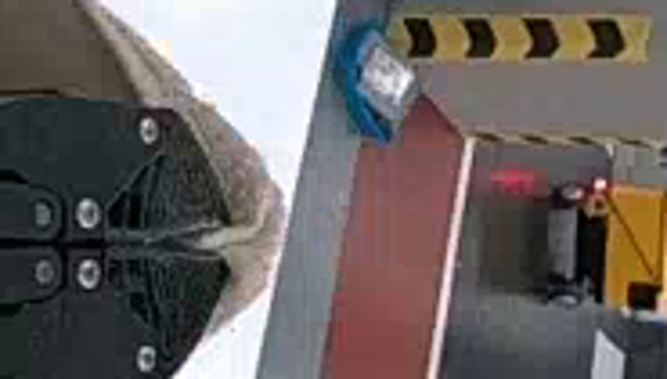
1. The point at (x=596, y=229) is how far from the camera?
approx. 175.3 inches
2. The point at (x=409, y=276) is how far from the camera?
approx. 109.2 inches
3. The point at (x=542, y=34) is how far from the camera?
approx. 86.5 inches
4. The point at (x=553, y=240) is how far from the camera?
approx. 186.2 inches
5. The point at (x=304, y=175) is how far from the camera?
approx. 83.9 inches
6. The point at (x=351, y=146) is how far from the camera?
approx. 92.8 inches
